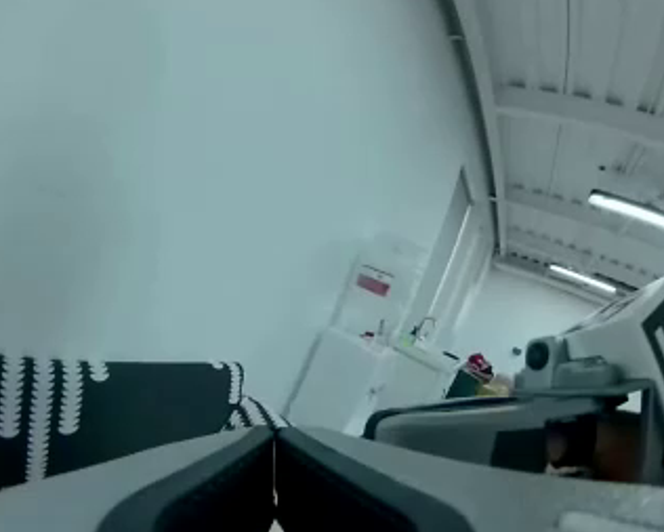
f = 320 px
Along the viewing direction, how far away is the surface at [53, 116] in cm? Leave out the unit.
42.6
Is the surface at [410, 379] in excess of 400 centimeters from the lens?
No.
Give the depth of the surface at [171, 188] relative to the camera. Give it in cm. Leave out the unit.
68.5
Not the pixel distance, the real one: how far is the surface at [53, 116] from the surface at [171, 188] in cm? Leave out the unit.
30.6
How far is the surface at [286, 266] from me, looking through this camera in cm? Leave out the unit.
112.8
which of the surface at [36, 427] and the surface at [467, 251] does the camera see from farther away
surface at [467, 251]
